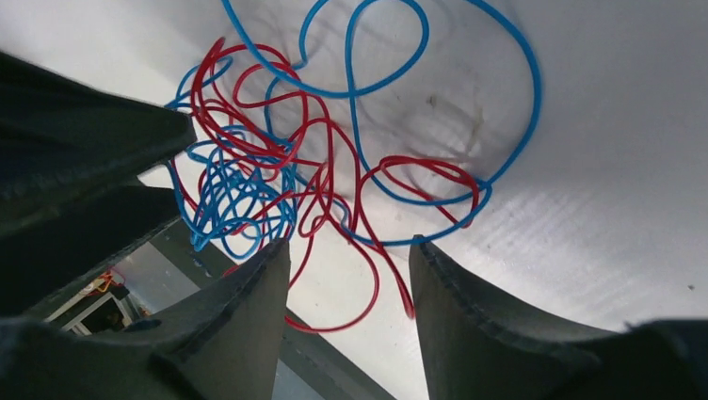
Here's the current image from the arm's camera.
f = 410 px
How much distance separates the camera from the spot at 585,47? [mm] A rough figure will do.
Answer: Looks like 98 millimetres.
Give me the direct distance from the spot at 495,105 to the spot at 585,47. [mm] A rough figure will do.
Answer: Around 28 millimetres, point to point.
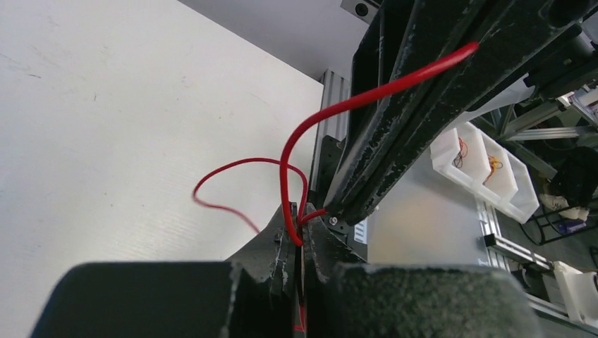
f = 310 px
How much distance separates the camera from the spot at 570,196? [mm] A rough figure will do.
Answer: Looks like 2643 millimetres.
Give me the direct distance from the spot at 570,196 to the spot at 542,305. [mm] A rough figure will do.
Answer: Around 2610 millimetres, point to point.
